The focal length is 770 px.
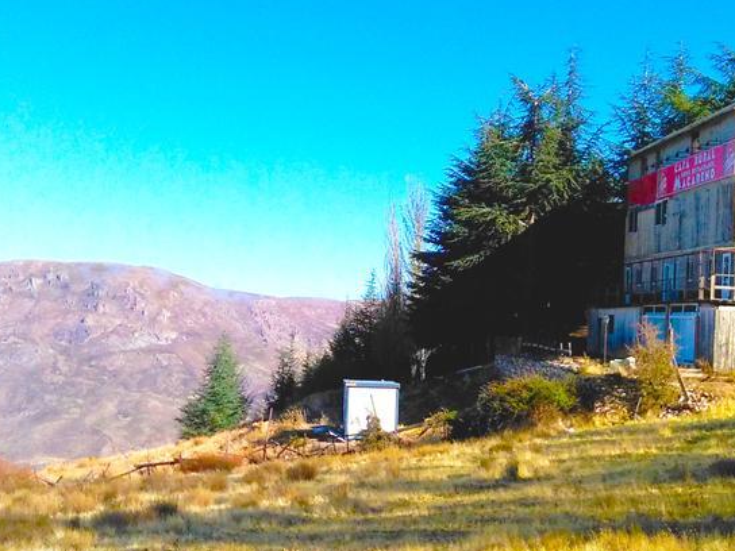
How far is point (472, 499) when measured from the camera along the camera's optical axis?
48.2 feet

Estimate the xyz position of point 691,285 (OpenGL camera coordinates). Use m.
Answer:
(13.90, -0.44, -32.20)

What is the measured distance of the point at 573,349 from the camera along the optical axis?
127 feet

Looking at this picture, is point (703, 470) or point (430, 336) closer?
point (703, 470)

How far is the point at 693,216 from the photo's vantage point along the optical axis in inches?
1311

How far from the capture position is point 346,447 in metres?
28.1

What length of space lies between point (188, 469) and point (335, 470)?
7.45 m

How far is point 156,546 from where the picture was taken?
13.2 metres

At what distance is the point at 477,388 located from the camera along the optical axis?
37987 millimetres

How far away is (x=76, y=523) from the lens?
16450 mm

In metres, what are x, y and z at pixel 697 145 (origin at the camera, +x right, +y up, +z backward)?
(14.71, 5.79, -33.47)

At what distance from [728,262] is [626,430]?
1300 centimetres

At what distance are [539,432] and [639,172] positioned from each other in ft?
65.9

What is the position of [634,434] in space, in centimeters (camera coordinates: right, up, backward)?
(718, -427, -2021)

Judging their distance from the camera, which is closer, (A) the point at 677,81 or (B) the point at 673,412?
(B) the point at 673,412

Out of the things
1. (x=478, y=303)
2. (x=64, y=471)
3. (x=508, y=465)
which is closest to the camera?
(x=508, y=465)

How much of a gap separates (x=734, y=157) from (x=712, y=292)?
20.1ft

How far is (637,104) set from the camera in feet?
156

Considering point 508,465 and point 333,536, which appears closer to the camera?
point 333,536

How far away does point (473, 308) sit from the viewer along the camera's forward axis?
39591 millimetres

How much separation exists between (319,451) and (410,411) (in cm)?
1031

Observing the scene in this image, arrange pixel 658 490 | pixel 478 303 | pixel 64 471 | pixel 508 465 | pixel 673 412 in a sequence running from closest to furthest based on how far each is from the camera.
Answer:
1. pixel 658 490
2. pixel 508 465
3. pixel 673 412
4. pixel 64 471
5. pixel 478 303

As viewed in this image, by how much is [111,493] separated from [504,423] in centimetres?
1217
